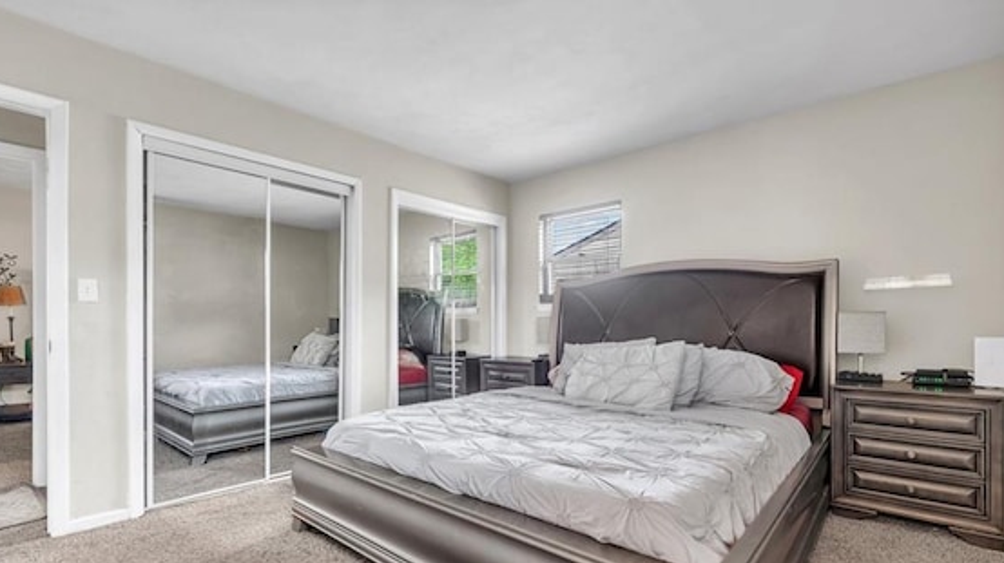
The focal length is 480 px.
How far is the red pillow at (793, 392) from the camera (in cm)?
301.2
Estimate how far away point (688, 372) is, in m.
2.990
